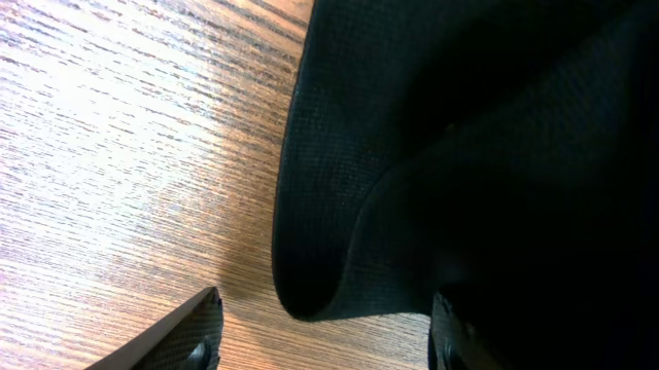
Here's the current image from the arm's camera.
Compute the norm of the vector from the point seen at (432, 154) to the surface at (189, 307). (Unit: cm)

The distance is about 6.6 cm.

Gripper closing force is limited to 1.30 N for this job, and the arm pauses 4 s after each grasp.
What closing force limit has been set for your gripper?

1.30 N

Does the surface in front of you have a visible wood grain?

Yes, it does.

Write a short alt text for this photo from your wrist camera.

A folded piece of dark fabric lies on a wood-grain surface, with dark gripper tips at the bottom edge.

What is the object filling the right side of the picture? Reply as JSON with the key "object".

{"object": "dark fabric"}

